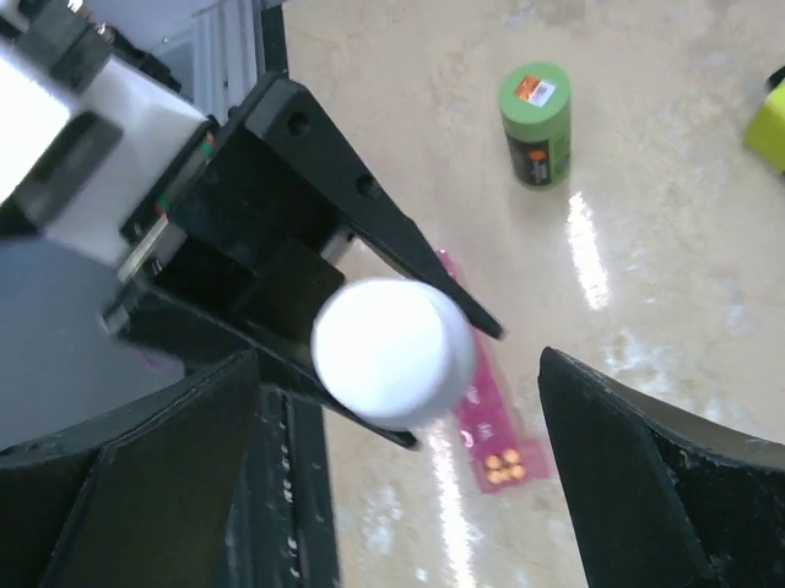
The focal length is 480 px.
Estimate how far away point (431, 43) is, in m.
0.500
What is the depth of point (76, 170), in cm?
13.8
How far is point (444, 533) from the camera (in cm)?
38.4
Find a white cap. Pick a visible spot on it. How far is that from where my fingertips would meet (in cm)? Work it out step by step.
Where the fingertips would meet: pixel (397, 359), depth ~ 14.9 cm
White cap: pixel (394, 352), depth ~ 13.2 cm
Forward = object depth - fingertip depth = 13.2 - 14.9 = -1.7 cm
Right of the fingertips ~ -0.1 cm
Down from the fingertips ~ -0.4 cm
Total distance = sqrt(forward**2 + right**2 + down**2) = sqrt((-1.7)**2 + (-0.1)**2 + (-0.4)**2) = 1.7 cm
